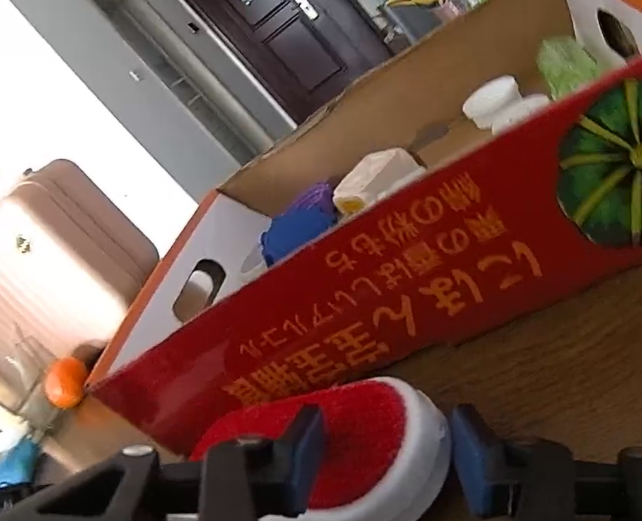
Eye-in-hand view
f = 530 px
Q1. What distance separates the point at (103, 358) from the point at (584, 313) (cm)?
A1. about 25.3 centimeters

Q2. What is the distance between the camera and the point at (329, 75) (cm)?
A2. about 461.7 centimeters

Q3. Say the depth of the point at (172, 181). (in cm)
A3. about 284.6 centimeters

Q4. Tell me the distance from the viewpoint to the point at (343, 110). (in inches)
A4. about 15.0 inches

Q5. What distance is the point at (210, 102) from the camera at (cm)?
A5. about 398.8 centimeters

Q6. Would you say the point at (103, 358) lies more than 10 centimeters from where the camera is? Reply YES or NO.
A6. YES

